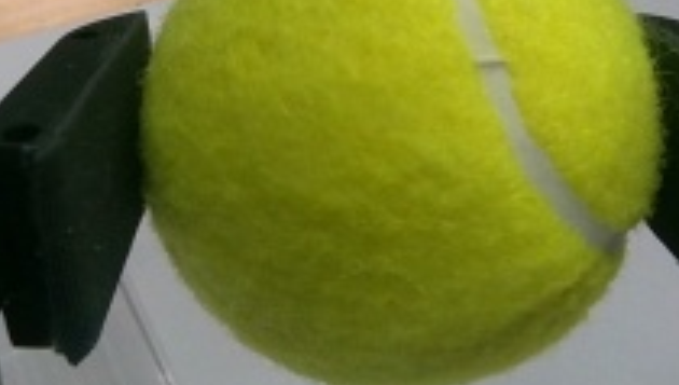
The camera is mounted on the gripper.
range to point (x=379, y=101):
2.4 inches
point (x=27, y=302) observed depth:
3.1 inches
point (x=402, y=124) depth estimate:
2.4 inches
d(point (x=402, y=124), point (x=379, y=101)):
0.1 inches
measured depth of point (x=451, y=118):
2.3 inches
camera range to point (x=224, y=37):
2.6 inches
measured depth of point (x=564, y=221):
2.6 inches
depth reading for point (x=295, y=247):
2.6 inches
